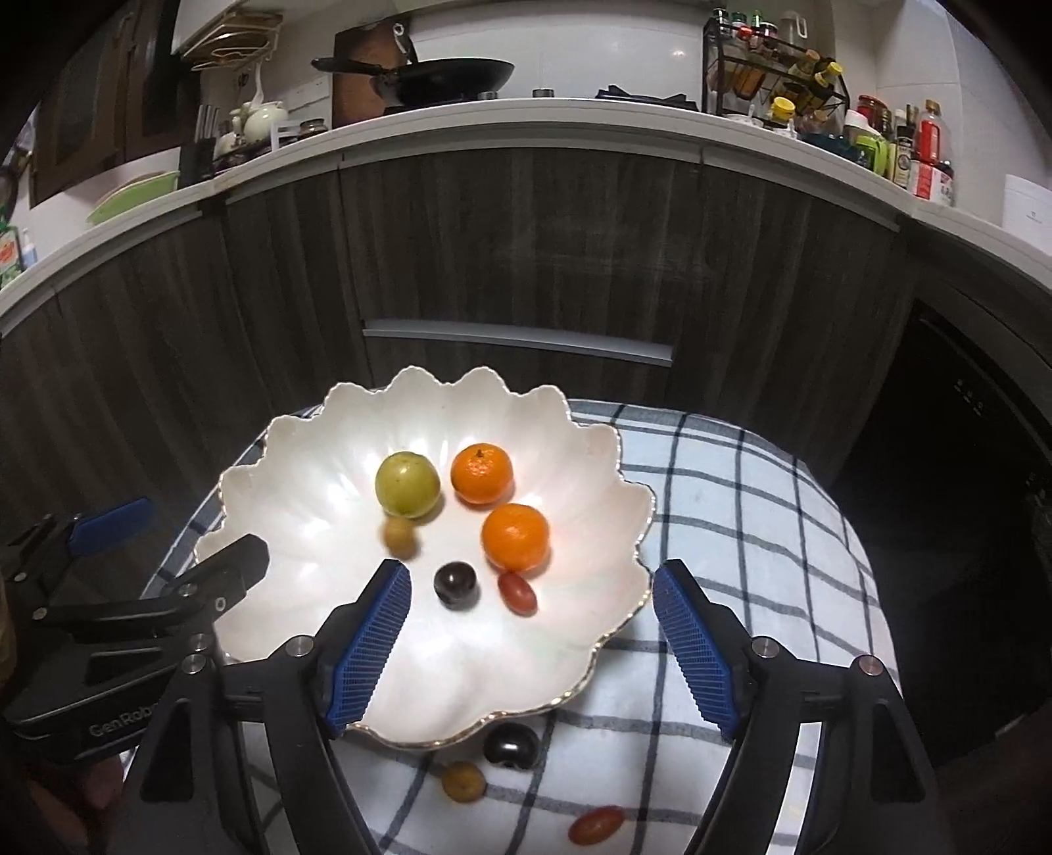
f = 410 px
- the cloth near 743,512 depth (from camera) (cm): 30
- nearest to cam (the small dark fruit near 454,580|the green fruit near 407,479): small dark fruit
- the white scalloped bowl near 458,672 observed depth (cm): 20
